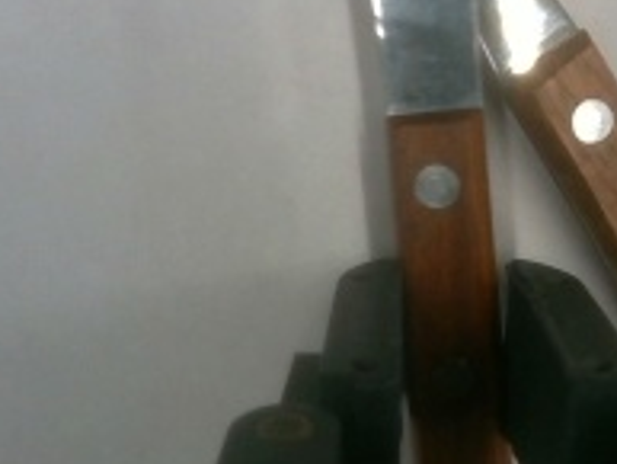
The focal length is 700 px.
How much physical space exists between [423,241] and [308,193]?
0.029 metres

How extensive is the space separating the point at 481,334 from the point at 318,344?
0.033m

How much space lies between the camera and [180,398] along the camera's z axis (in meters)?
0.111

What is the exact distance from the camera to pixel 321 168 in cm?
10.5

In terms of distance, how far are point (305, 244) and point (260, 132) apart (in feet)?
0.059

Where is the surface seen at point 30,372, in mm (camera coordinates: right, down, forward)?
(-42, 22, 110)

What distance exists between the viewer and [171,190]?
0.106 meters

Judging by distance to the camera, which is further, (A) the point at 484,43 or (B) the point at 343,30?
(B) the point at 343,30

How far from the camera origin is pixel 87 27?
103mm

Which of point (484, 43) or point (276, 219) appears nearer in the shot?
point (484, 43)

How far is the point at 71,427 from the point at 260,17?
0.225 ft

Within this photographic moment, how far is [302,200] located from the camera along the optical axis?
10.6cm

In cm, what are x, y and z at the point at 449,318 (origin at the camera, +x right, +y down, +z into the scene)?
(1.7, 1.0, 8.3)

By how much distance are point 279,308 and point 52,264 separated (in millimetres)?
34

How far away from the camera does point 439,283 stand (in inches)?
3.24

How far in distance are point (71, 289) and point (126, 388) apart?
0.057ft

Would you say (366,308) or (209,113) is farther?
(209,113)

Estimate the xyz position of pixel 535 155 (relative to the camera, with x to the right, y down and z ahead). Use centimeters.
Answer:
(3.5, -1.2, 10.4)

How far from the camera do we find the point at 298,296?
0.108 meters

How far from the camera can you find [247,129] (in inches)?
4.13

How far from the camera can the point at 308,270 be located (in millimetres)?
108
